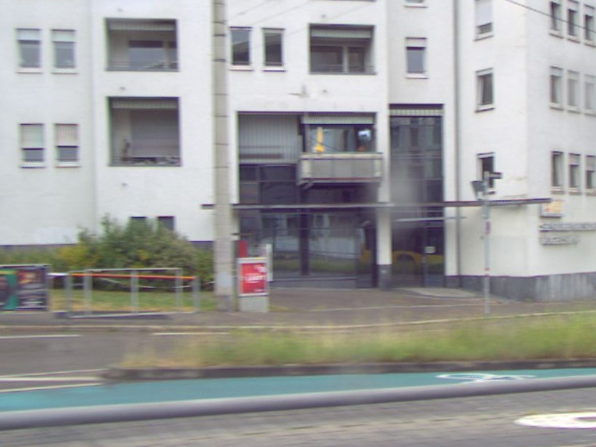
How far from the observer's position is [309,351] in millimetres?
10041

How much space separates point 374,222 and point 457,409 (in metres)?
23.3

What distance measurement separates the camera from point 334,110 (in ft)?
101

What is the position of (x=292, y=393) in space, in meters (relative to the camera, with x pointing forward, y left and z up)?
(8.27, 0.05, -1.78)

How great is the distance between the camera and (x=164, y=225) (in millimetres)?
27636

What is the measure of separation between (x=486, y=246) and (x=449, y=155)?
12.8 feet

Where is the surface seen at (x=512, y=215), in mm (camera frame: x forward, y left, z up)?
(29446, -8344, 278)

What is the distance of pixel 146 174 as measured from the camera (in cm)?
2939

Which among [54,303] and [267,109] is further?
[267,109]

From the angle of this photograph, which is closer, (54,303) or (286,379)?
(286,379)

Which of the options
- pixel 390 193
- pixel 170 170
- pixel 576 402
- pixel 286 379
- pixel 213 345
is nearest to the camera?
pixel 576 402

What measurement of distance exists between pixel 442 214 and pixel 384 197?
2.44 meters

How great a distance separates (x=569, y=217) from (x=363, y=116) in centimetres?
932

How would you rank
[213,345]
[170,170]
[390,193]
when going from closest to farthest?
[213,345] < [170,170] < [390,193]

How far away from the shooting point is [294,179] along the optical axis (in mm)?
30876

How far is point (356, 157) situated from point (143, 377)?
839 inches

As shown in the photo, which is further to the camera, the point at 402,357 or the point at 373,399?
the point at 402,357

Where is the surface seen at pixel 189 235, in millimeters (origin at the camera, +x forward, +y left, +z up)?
(29499, 4090, -437)

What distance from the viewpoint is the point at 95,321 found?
51.1 feet

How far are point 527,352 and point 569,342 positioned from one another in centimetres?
80

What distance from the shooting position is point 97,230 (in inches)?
1146

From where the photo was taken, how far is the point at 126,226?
27424 millimetres

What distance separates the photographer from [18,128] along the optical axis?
29.8m
